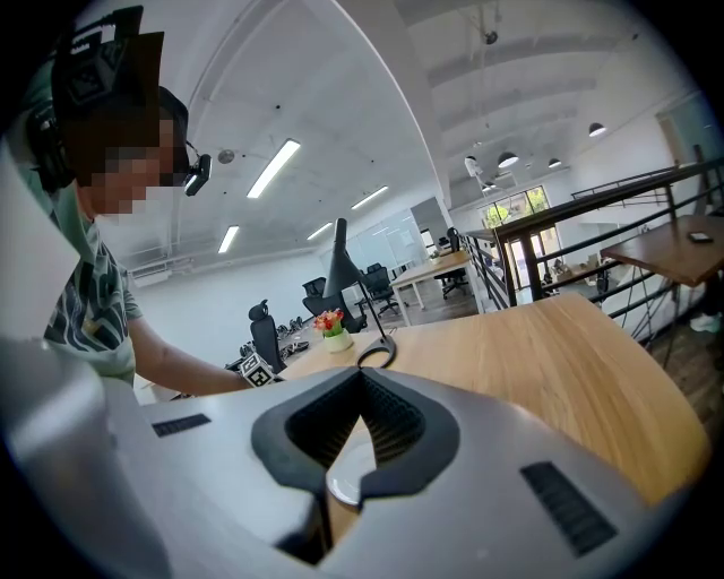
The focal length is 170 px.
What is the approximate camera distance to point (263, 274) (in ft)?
17.37

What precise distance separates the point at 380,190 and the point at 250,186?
320.6cm

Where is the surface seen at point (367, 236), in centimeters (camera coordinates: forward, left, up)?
(587.9, -13.3, 174.8)

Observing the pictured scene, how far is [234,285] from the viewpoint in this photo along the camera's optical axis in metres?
4.55

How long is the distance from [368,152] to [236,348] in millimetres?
6369

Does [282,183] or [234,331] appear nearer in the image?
[282,183]

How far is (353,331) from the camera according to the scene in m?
1.96

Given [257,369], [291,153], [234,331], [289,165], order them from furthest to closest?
[234,331] → [289,165] → [291,153] → [257,369]

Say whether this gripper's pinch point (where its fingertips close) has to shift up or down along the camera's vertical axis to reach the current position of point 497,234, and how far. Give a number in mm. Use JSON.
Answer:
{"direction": "up", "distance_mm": 329}

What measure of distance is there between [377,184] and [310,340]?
5.25 meters

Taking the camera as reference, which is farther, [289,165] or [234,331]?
[234,331]

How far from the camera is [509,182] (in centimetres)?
443.2

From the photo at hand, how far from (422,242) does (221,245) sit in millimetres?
5527

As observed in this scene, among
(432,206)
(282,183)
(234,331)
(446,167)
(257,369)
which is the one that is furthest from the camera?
(432,206)

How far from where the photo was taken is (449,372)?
0.37m

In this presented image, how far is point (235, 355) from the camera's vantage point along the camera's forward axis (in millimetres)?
4001

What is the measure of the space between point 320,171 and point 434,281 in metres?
4.17

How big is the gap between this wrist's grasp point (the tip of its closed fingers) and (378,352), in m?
0.56

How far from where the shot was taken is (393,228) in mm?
5465

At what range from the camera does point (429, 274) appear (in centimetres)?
187.9

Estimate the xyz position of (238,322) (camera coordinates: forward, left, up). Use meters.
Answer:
(4.347, 3.724, -1.091)

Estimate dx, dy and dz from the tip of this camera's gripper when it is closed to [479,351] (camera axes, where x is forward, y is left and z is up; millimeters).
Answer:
(283, -317, -121)

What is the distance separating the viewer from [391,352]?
21.88 inches

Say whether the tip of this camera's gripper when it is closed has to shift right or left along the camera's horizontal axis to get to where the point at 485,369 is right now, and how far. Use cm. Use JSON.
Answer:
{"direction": "right", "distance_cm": 29.1}

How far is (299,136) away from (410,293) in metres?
4.28

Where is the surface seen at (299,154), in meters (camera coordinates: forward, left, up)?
(2.800, 1.288, 2.655)

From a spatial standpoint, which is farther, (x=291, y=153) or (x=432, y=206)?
(x=432, y=206)
